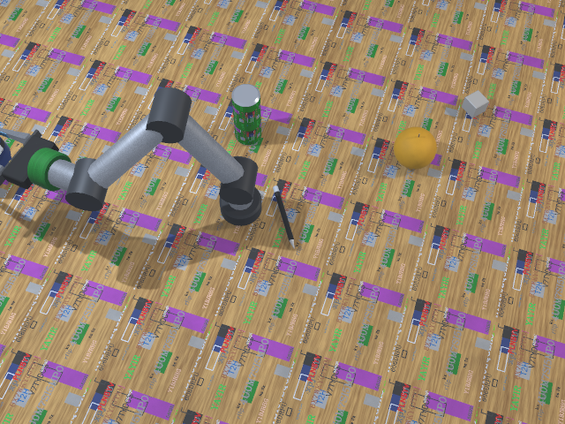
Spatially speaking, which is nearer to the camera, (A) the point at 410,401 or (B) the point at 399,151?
(A) the point at 410,401

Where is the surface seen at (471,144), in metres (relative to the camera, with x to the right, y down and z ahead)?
(0.379, -0.135, 1.427)

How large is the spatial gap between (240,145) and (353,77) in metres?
0.292

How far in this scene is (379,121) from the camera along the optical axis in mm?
1453

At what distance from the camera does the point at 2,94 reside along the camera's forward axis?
147.9cm

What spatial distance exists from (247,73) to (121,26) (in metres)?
0.311

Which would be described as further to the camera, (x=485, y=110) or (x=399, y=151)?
(x=485, y=110)

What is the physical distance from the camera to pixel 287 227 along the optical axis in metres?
1.323

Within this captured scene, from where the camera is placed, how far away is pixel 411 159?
1346 mm

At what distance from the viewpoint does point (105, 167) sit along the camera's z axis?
112.2cm

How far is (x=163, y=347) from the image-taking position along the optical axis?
4.005 feet

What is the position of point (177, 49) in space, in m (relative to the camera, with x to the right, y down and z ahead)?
(-0.228, -0.352, 1.541)

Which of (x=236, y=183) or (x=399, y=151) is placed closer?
(x=236, y=183)

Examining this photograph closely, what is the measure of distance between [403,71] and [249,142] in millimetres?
377

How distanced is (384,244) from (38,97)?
0.771 meters

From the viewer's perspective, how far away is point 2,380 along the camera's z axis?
119.2 cm

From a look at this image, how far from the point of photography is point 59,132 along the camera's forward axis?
4.702 feet
